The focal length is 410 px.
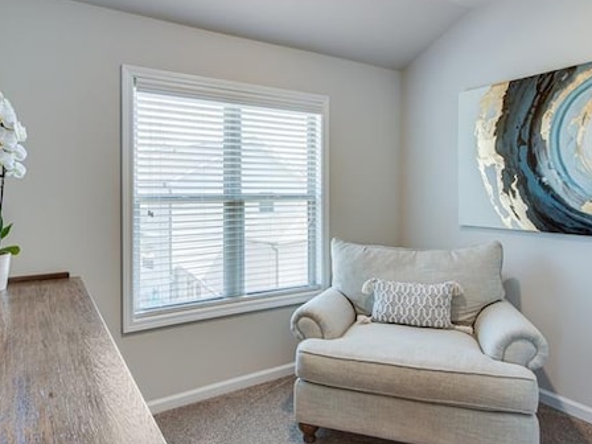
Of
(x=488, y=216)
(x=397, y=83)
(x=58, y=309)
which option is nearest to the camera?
(x=58, y=309)

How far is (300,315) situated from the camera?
2.23 m

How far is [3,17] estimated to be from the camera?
1.97 m

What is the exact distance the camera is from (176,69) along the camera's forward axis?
94.9 inches

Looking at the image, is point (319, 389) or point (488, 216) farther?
point (488, 216)

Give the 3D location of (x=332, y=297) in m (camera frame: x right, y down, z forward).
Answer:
(0.22, 0.45, 2.49)

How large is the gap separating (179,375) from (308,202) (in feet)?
4.62

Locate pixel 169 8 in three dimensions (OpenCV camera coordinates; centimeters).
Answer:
(-70, -119, 227)

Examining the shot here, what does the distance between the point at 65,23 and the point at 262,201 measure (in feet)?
4.84

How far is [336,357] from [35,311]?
49.8 inches

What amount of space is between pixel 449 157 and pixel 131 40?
2.21 meters

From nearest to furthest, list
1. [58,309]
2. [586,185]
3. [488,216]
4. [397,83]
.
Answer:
[58,309]
[586,185]
[488,216]
[397,83]

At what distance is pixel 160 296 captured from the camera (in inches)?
98.1

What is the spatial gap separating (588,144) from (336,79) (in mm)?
1671

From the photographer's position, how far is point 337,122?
3041mm

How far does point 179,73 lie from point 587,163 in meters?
2.35

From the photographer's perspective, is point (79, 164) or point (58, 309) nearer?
point (58, 309)

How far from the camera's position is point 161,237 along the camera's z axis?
2466mm

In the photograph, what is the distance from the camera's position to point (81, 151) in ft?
7.19

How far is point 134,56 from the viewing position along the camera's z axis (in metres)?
2.29

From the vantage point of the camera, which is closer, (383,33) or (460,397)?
(460,397)

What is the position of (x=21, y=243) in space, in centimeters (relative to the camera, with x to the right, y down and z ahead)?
(-134, 10, 208)

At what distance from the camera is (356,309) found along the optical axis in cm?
259
